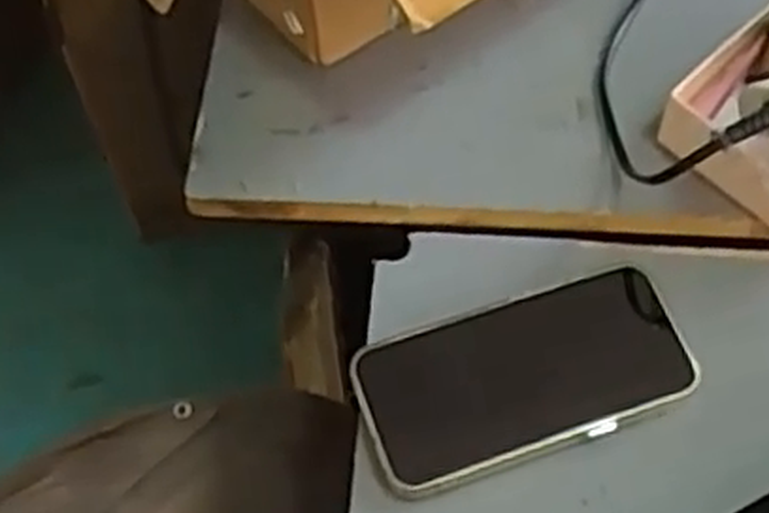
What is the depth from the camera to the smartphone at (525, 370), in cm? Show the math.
Opposite edges: (364, 431), (675, 327)
Actual size across the line of sight: about 14.8 cm
Apparent size = sqrt((675 - 364)^2 + (431 - 327)^2) = 328 px
Focal length: about 1100 px
Depth = focal length * actual size / apparent size = 1100 * 14.8 / 328 = 49.6 cm
